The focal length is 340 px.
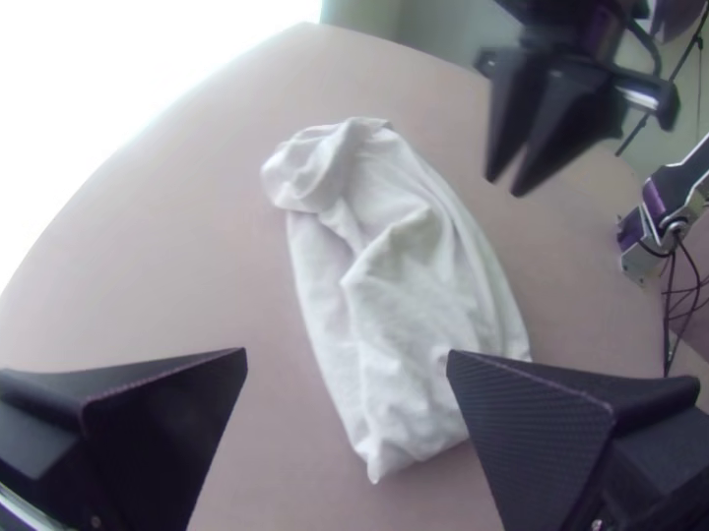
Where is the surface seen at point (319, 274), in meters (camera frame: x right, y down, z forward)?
(-0.027, 0.007, 0.262)

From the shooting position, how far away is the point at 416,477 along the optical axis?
0.215m

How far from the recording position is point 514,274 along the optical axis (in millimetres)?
316

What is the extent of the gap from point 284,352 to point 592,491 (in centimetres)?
23.3

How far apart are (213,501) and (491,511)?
0.215 meters

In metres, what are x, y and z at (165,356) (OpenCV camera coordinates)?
(-0.147, 0.071, 0.230)

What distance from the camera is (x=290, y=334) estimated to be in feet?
0.840

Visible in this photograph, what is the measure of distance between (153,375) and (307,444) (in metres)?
0.190

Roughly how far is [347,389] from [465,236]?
15.0 centimetres

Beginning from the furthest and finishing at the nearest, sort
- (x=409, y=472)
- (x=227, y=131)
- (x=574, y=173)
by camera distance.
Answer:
(x=574, y=173)
(x=227, y=131)
(x=409, y=472)

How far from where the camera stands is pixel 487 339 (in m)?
0.231

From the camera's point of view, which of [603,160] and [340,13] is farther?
[340,13]

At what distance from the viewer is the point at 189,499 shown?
64mm

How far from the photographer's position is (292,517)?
0.618 feet

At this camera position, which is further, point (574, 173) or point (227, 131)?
point (574, 173)

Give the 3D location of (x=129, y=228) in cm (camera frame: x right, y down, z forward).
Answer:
(-21.9, -3.7, 27.8)

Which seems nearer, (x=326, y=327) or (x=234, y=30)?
(x=326, y=327)

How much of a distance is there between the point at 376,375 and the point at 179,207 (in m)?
0.241

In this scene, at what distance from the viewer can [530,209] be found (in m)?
0.367

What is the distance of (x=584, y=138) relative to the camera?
0.481ft

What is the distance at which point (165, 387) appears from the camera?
61 mm

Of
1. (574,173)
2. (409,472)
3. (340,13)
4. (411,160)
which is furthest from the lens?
(340,13)

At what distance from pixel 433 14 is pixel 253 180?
1.585 meters
